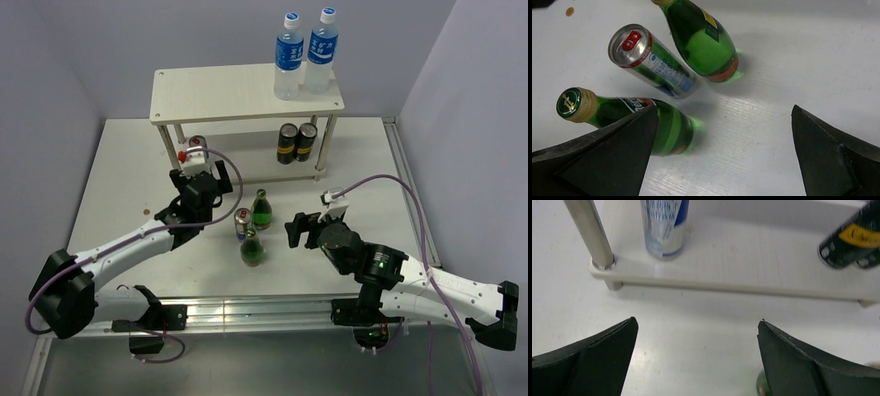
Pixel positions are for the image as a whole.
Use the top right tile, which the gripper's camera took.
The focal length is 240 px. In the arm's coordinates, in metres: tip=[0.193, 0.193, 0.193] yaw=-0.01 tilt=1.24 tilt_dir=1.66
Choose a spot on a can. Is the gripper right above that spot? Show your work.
Can: at (651, 63)
Spot straight below the gripper: (768, 143)
Error right in the image ≈ -0.110 m
Error up in the image ≈ 0.078 m
Image right, in the arm's axes = (cos(yaw), sin(yaw)) = (cos(-0.01), sin(-0.01)) = (1.000, -0.010)
Image up, in the arm's axes = (-sin(yaw), cos(yaw)) = (0.010, 1.000)
Move = error right · image right + error up · image up = -0.110 · (1.000, -0.010) + 0.078 · (0.010, 1.000) = (-0.109, 0.079) m
Goal = tip + move = (0.193, 0.193) + (-0.109, 0.079) = (0.084, 0.272) m
Distance to move = √((-0.109)² + 0.079²) = 0.135 m
Lined up (within 0.02 m)? 0.135 ≥ 0.02, so no
